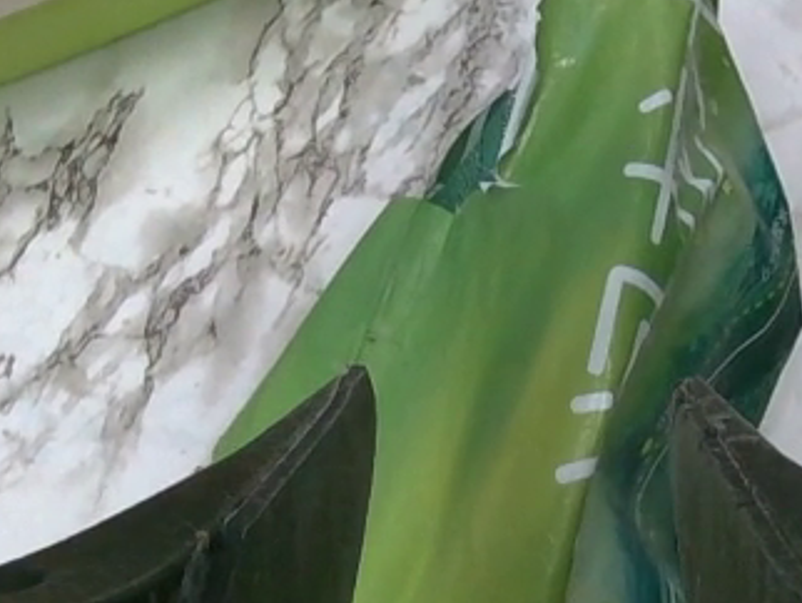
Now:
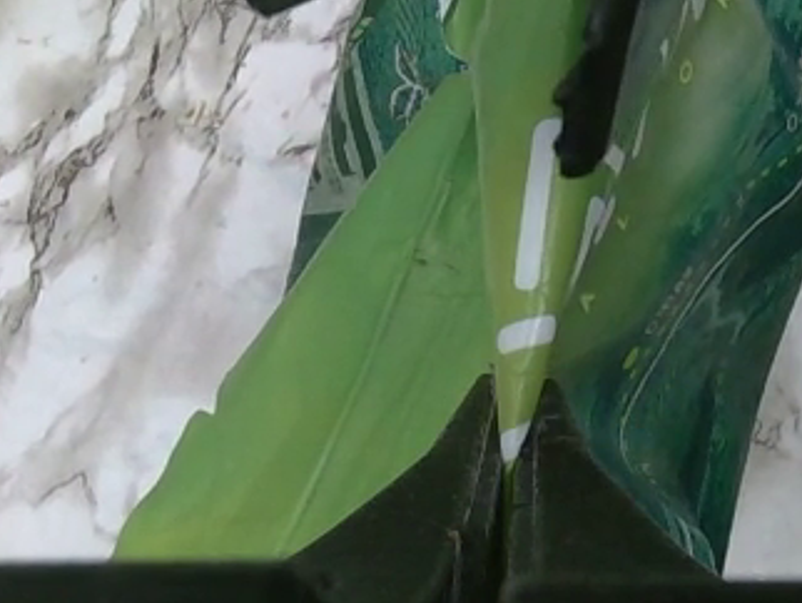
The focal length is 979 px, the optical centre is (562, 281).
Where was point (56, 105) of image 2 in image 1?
[172, 243]
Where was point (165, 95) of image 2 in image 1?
[262, 237]
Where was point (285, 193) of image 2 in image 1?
hidden
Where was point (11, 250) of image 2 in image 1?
[129, 359]
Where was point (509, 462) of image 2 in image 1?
on the gripper
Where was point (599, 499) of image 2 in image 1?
on the gripper
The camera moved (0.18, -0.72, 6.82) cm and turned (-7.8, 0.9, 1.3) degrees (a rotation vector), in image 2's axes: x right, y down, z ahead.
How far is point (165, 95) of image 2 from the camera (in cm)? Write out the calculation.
Match in image 1: (262, 237)
Lens distortion: small
With the camera's turn undone = (262, 237) rotated by (7.8, -0.9, -1.3) degrees = (238, 108)
Disparity in x = 238 − 165 = 73 px
Pixels from centre = 238 − 562 = -324 px
Depth = (focal length × move right − pixels from centre × move ahead) ÷ disparity = (979 × 0.18 − (-324) × 6.82) ÷ 73 = (176.22 − (-2209.68)) ÷ 73 = 2385.9 ÷ 73 = 32.7 cm
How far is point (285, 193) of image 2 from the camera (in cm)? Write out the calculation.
Match in image 1: hidden, so can't triangulate
Estimated depth ≈ 31.4 cm
